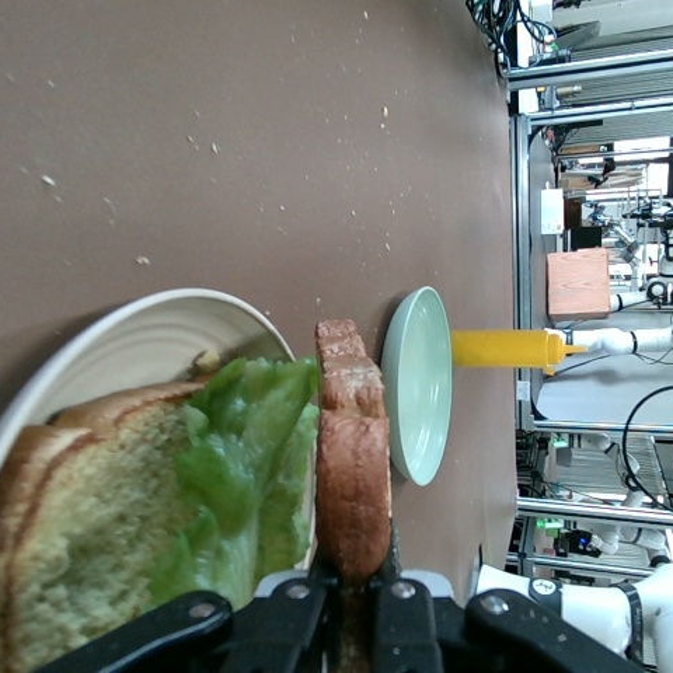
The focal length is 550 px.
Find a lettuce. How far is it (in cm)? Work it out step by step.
Pixel: (241, 473)
Endpoints: (177, 477), (306, 487)
Span in the image = sqrt((306 - 177)^2 + (487 - 477)^2) = 129 px
True span ≈ 5.3 cm
Distance = focal length * true span / span in the image = 550 * 5.3 / 129 = 22.6 cm
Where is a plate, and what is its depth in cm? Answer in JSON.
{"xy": [415, 363], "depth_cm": 57.9}
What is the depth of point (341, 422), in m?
0.135
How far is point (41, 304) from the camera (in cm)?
18.2
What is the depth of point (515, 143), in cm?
187.7
